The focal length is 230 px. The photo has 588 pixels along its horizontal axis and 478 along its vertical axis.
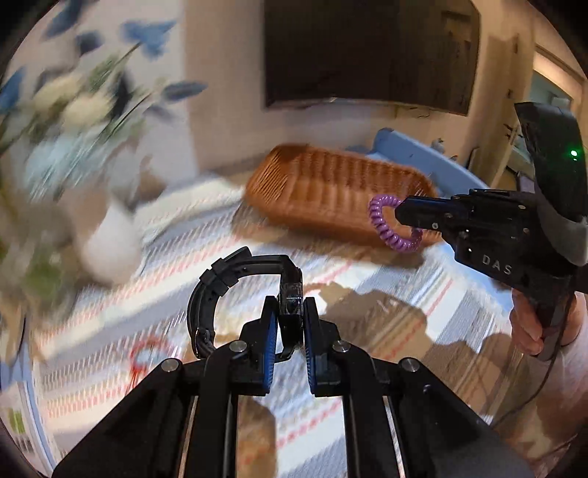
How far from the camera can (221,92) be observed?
0.299 metres

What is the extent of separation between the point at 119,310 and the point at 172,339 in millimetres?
100

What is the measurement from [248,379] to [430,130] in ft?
3.442

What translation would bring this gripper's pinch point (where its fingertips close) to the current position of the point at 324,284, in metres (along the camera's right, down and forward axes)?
(0.040, 0.014, 0.148)

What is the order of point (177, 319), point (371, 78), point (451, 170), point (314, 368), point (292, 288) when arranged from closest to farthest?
point (314, 368) < point (292, 288) < point (177, 319) < point (371, 78) < point (451, 170)

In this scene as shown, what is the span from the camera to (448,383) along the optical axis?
0.599ft

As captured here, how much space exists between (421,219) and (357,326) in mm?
147

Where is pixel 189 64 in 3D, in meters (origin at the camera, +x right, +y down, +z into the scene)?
(-0.157, -0.274, 0.233)

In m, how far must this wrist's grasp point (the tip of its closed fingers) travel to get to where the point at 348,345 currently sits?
0.055

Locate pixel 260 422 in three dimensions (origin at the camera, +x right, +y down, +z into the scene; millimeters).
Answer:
(-31, 171, 167)

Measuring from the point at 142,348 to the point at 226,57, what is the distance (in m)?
0.431

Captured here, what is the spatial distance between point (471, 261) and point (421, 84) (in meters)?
0.536

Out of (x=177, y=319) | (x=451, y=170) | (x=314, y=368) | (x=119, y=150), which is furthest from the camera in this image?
(x=451, y=170)

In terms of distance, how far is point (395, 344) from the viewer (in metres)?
0.223

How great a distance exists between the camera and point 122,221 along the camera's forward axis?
0.226 metres

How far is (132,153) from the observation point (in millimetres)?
276

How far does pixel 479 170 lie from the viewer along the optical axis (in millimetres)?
1574

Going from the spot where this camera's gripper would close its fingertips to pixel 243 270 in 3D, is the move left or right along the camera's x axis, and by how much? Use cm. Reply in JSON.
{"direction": "left", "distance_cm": 3.4}

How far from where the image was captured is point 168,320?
0.233 m

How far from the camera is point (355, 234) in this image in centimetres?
28.8

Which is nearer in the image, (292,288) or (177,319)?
(292,288)

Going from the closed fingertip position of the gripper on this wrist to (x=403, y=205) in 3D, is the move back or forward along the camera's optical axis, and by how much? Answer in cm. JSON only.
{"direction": "forward", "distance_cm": 2.8}

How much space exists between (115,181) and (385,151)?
613 millimetres

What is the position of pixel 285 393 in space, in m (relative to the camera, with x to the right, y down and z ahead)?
(-0.007, 0.148, 0.190)

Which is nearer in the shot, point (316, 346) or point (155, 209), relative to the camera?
point (316, 346)

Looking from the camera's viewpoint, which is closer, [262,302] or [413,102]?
[262,302]

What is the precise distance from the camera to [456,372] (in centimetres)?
18.9
